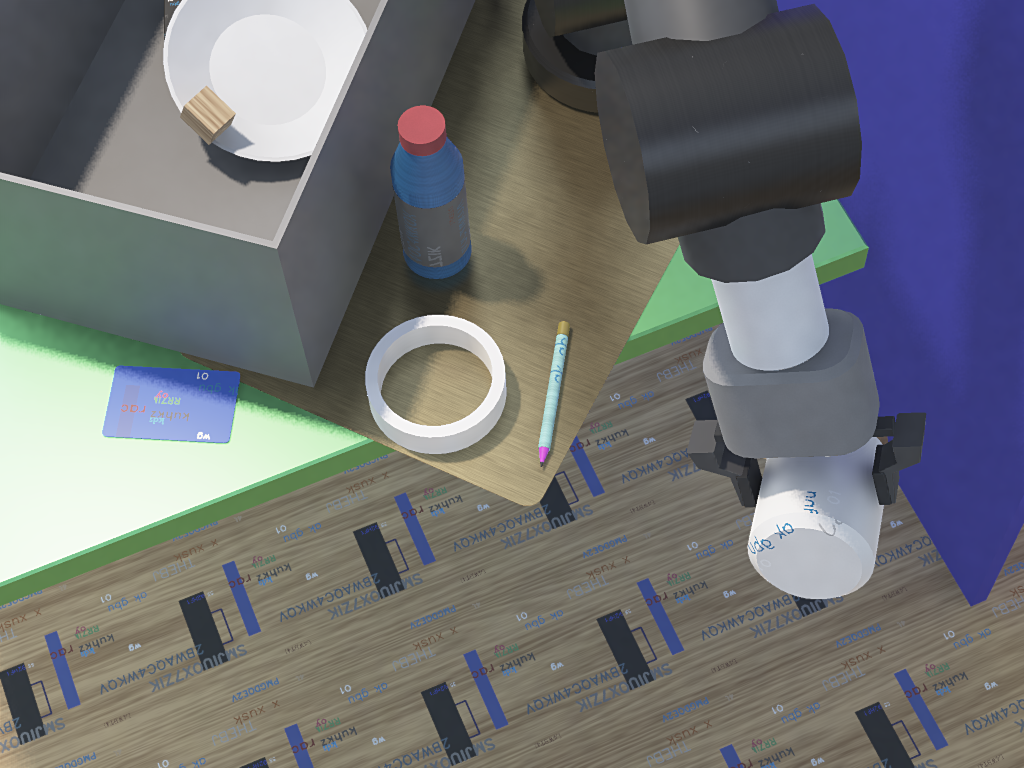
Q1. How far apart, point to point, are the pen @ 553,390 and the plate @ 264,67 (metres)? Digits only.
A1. 0.33

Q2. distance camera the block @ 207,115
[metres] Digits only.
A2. 1.29

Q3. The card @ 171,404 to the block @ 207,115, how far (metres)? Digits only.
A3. 0.20

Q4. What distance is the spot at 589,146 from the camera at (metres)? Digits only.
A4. 1.34

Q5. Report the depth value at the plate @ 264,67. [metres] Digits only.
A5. 1.35

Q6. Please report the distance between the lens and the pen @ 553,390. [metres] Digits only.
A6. 1.24

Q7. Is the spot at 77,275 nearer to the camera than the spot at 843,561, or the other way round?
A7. spot at 843,561

